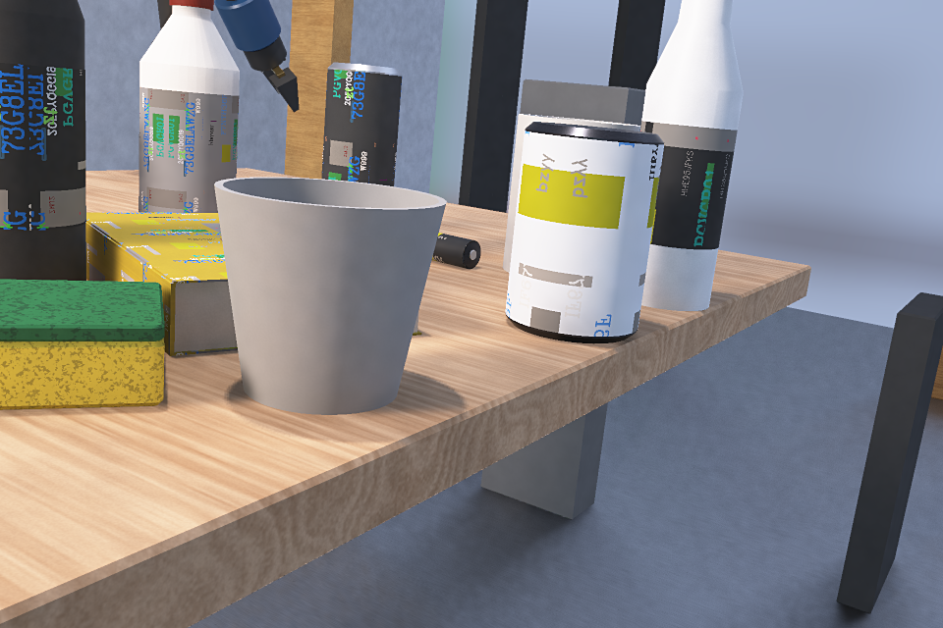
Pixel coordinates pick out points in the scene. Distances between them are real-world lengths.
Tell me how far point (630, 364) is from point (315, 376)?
8.40 inches

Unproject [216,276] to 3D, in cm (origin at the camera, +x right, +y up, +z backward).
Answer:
(-11.2, 1.7, -39.8)

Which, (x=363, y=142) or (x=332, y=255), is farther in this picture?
(x=363, y=142)

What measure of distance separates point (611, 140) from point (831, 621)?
5.357 ft

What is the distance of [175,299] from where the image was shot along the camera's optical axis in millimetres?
384

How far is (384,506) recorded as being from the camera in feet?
1.043

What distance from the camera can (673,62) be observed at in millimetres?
553

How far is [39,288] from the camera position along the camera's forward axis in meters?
0.356

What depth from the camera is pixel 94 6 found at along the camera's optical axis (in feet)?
11.385

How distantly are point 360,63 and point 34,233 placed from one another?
185.69 inches

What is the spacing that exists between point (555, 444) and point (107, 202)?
145.9 cm

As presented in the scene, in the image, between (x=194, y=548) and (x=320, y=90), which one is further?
(x=320, y=90)

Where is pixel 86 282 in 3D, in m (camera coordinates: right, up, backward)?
(-0.159, 0.013, -0.374)

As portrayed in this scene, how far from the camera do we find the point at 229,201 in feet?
1.050

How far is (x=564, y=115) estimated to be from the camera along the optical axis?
6.440ft

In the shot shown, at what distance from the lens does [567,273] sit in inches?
18.24

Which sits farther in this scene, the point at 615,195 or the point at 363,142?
the point at 363,142
